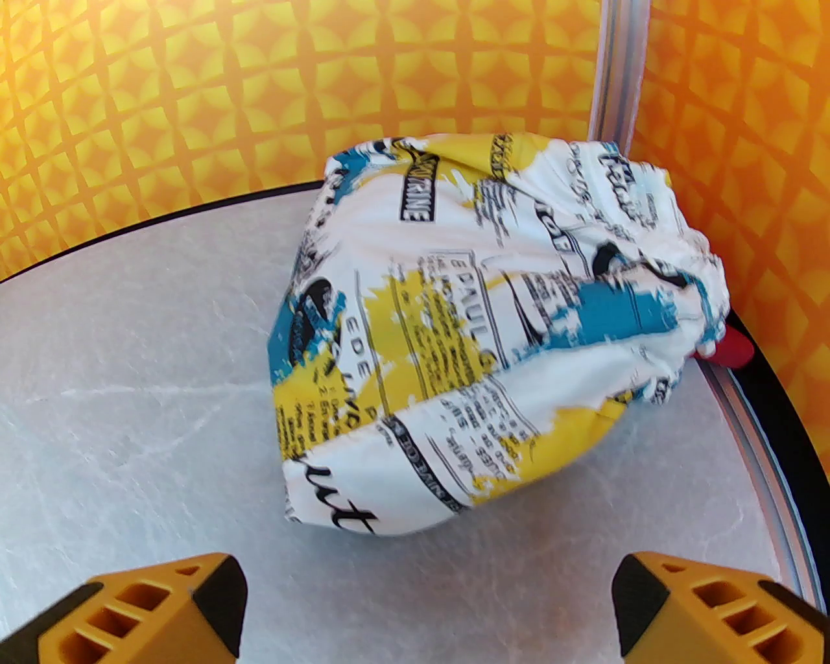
remaining TCP advance to the printed garment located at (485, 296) - 3.9 inches
the printed garment vertical displacement from TCP boresight, wrist camera - up: 1.1 inches
hand lateral shift for the printed garment - right: 1.0 inches
